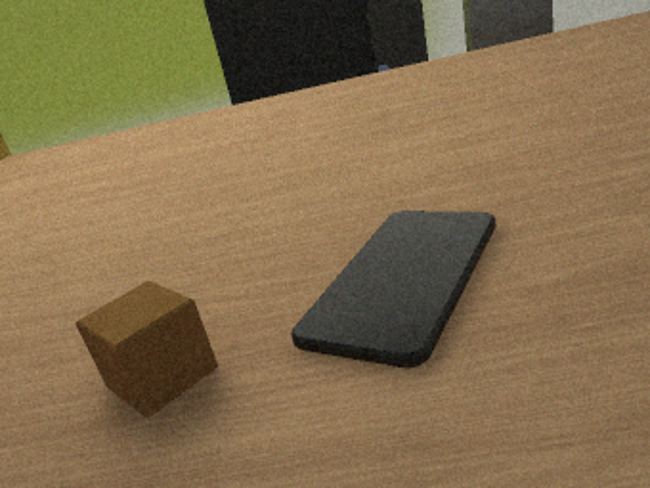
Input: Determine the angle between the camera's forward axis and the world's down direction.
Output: 65 deg
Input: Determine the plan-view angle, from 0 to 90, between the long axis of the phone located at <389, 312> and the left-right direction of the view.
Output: 62 deg
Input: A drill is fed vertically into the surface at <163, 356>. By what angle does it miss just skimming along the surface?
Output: 0 deg
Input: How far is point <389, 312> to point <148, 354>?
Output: 11.8 cm
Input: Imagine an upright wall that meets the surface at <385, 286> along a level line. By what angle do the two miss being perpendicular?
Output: 0 deg
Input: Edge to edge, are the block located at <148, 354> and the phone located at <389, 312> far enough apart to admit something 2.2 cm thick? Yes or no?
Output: yes
